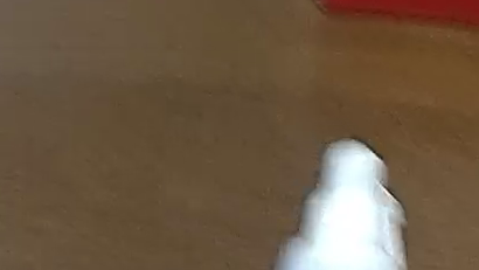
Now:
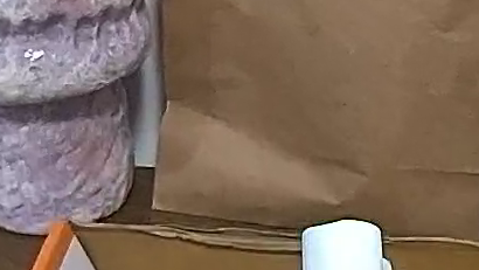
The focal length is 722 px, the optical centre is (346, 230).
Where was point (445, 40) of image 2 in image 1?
out of view
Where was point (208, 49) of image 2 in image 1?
out of view
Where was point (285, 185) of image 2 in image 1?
out of view
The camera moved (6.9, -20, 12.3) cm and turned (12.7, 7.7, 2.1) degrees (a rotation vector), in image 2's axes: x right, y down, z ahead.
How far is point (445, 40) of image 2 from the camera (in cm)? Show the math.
In image 1: out of view, so can't triangulate
Depth by eye ~ 38.2 cm
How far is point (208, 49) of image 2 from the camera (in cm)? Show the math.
In image 1: out of view, so can't triangulate
Depth by eye ~ 40.2 cm
